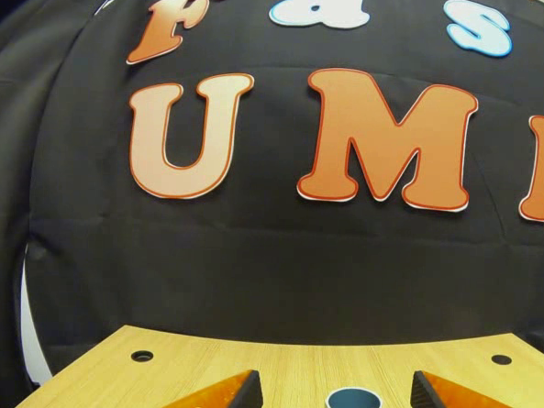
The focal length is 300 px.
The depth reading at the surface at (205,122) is 58 centimetres.
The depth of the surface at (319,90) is 54 centimetres.
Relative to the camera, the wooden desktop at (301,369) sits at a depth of 48 centimetres.
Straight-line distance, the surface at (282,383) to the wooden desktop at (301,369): 6 centimetres.
